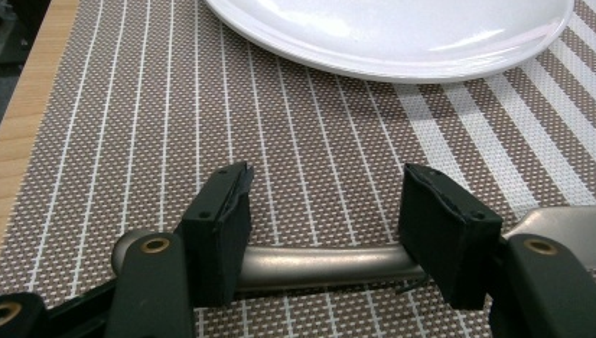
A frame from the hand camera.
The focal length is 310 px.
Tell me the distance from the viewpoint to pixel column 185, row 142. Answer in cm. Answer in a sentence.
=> Measured from the camera, pixel column 185, row 142 is 12.6 centimeters away.
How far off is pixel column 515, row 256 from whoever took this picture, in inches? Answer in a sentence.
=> The distance from the camera to pixel column 515, row 256 is 2.4 inches.
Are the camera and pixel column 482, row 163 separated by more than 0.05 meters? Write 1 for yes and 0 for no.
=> 1
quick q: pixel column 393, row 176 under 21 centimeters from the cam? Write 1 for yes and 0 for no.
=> 1
